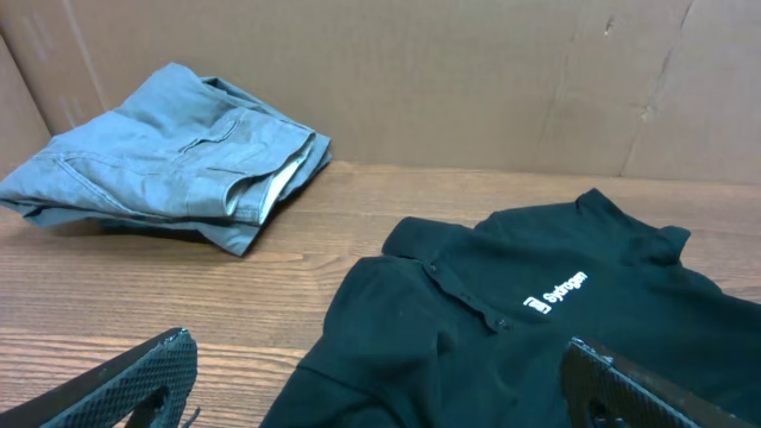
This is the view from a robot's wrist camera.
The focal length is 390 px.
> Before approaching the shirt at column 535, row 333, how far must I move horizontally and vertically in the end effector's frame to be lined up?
4.9 inches to the right and 5.8 inches down.
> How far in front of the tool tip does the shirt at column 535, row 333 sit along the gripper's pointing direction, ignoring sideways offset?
Approximately 6.5 inches.
